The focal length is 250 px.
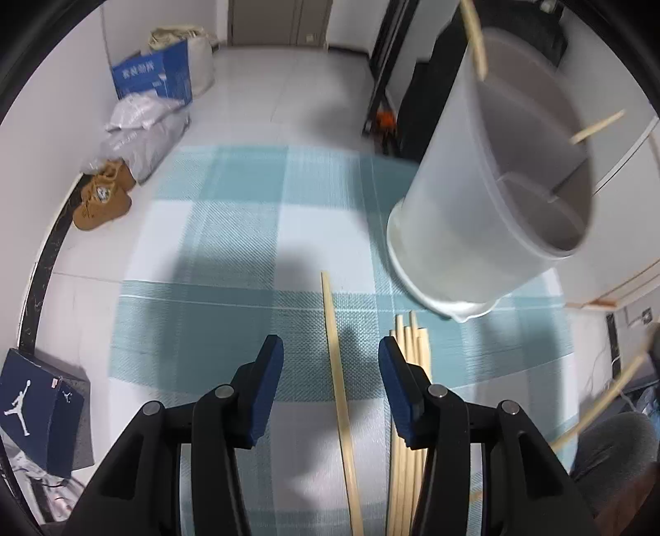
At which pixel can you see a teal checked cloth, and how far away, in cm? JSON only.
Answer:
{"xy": [231, 230], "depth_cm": 17.4}

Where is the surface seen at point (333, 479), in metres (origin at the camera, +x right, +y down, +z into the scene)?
(0.002, 0.117, 0.117)

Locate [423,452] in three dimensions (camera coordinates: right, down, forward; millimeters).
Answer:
(61, 109, 128)

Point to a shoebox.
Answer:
(36, 409)

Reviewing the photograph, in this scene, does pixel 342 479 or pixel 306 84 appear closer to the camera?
pixel 342 479

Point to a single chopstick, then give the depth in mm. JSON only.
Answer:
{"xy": [339, 370], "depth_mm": 147}

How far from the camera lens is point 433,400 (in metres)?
0.071

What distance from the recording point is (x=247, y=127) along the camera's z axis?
33.93 inches

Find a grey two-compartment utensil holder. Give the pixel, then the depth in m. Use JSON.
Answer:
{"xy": [495, 194], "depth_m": 0.084}

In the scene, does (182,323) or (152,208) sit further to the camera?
(152,208)

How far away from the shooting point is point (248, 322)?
150mm

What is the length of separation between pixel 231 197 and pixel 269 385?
155 millimetres

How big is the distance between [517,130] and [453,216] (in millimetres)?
70

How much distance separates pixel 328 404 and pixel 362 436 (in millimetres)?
29

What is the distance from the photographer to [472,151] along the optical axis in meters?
0.085

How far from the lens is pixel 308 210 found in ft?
0.634

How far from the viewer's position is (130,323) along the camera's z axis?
131 millimetres

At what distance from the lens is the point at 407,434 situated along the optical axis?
0.067 metres

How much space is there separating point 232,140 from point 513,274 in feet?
3.285

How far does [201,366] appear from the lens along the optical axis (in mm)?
132

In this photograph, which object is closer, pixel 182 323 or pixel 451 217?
pixel 451 217

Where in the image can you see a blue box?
[152, 78]
